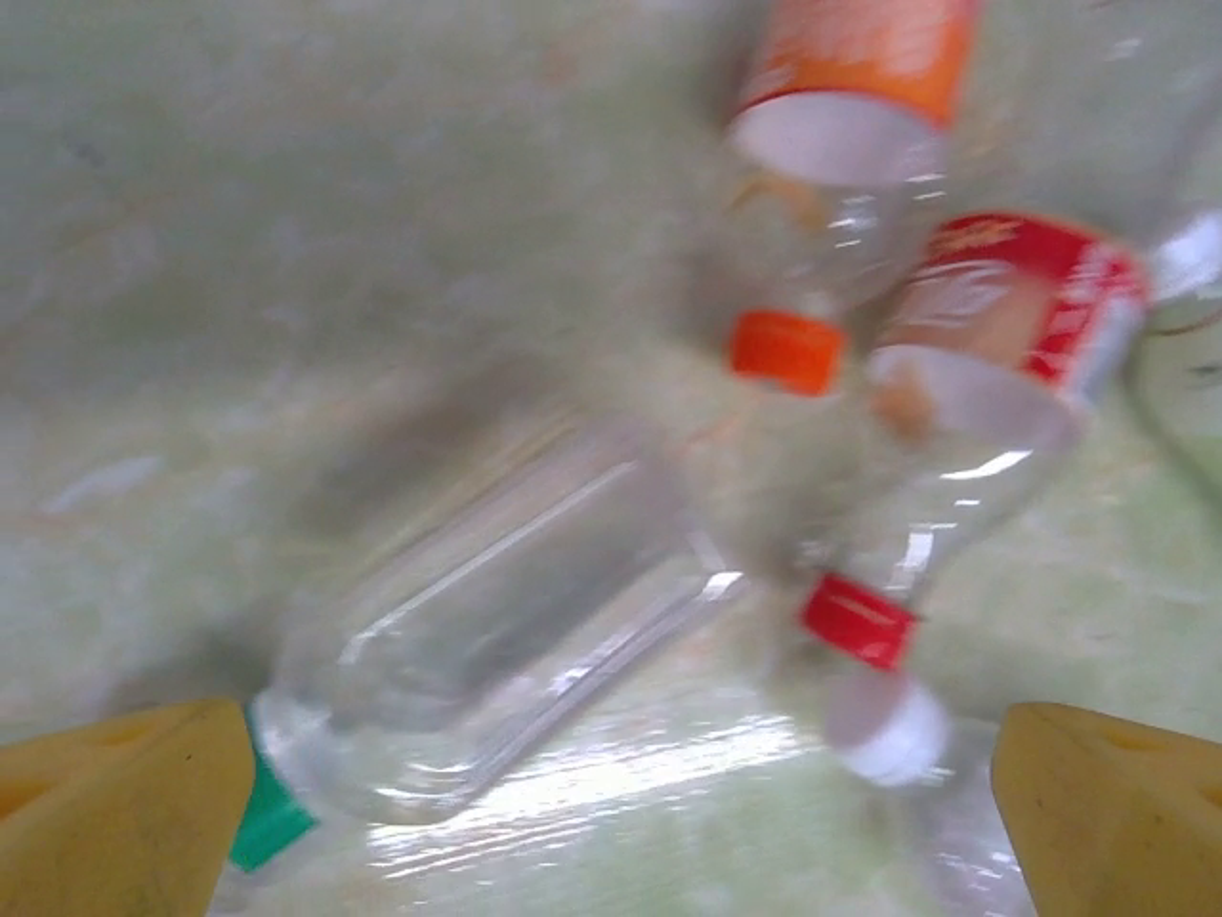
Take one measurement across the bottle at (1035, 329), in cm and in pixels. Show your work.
Real span ≈ 5.8 cm
Endpoints: (920, 267), (1113, 371)
Span in pixels = √((1113 - 920)² + (371 - 267)²) = 219 px
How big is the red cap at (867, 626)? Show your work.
Real span ≈ 2.8 cm
Endpoints: (810, 598), (906, 645)
Span in pixels = √((906 - 810)² + (645 - 598)²) = 107 px
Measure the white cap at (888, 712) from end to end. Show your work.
Real span ≈ 3.1 cm
Endpoints: (876, 782), (896, 674)
Span in pixels = √((896 - 876)² + (782 - 674)²) = 110 px
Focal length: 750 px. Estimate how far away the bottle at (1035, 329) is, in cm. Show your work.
Distance = focal length · real span / span in pixels = 750 · 5.8 / 219 = 19.9 cm
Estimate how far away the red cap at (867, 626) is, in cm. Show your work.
Distance = focal length · real span / span in pixels = 750 · 2.8 / 107 = 19.6 cm
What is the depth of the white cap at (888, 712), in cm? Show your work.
Distance = focal length · real span / span in pixels = 750 · 3.1 / 110 = 21.1 cm
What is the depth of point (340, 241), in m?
0.212
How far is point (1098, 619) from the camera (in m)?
0.270
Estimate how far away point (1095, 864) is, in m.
0.075
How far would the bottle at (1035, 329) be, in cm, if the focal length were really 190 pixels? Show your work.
Distance = focal length · real span / span in pixels = 190 · 5.8 / 219 = 5.0 cm
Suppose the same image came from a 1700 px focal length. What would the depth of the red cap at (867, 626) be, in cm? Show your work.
Distance = focal length · real span / span in pixels = 1700 · 2.8 / 107 = 44.5 cm
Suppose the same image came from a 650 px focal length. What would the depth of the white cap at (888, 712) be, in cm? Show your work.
Distance = focal length · real span / span in pixels = 650 · 3.1 / 110 = 18.3 cm
